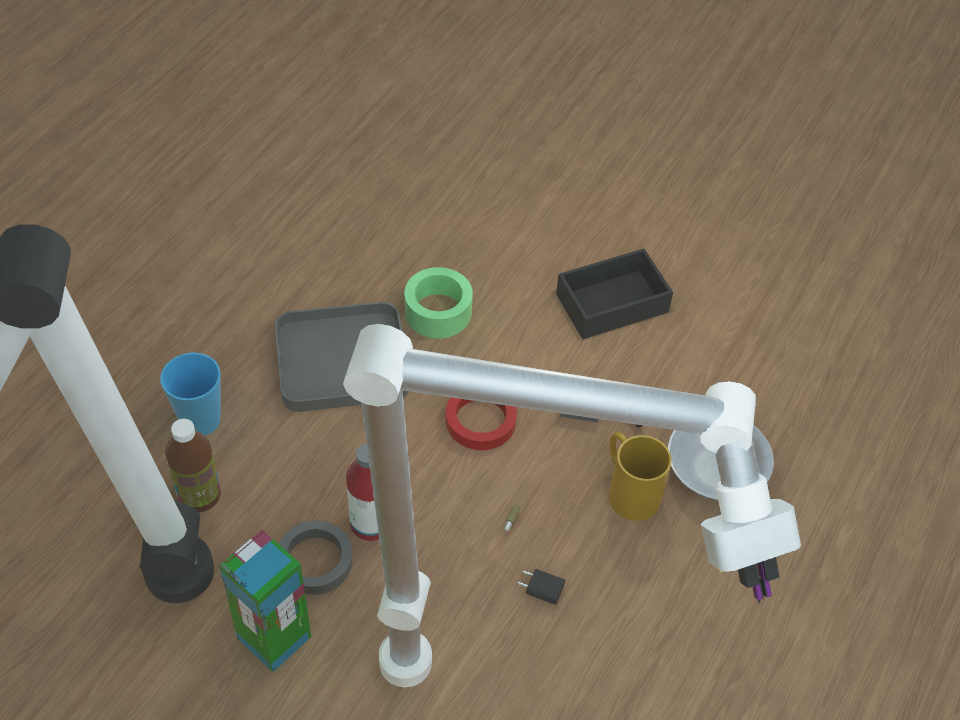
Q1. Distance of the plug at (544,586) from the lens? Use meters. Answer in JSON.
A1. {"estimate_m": 1.83}

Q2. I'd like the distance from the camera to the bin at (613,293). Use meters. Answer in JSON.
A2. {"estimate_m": 2.18}

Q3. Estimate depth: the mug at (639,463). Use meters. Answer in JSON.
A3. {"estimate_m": 1.94}

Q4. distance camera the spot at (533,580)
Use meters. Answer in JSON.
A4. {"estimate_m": 1.84}

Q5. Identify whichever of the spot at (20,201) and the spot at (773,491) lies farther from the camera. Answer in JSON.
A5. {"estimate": "spot at (20,201)"}

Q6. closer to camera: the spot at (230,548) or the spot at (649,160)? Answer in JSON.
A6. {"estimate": "spot at (230,548)"}

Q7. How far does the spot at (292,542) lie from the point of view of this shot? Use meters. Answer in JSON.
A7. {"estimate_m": 1.86}

